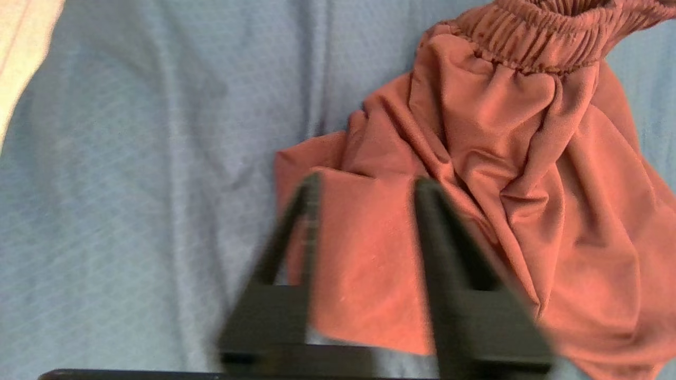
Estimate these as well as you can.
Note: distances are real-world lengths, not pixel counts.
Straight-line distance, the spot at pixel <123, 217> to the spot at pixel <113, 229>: one centimetre.
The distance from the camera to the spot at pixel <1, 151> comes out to twenty centimetres.
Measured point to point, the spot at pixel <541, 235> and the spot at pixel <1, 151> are thirty-seven centimetres apart.
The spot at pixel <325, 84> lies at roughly twenty-five centimetres from the camera.
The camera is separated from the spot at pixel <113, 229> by twenty-one centimetres.
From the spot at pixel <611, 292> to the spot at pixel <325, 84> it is thirty-three centimetres.
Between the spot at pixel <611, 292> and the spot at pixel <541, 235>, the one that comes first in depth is the spot at pixel <541, 235>.
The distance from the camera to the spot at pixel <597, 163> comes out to thirty-four centimetres.
